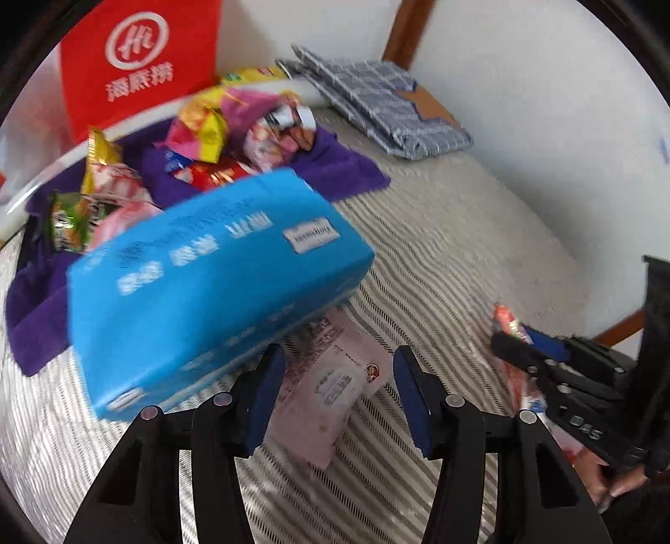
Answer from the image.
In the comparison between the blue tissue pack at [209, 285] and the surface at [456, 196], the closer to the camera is the blue tissue pack at [209, 285].
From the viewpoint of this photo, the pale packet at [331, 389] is 137mm away.
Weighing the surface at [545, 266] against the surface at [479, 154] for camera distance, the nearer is the surface at [545, 266].
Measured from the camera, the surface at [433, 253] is 215mm away.
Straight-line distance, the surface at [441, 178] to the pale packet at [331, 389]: 289mm.
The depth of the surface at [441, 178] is 298mm.
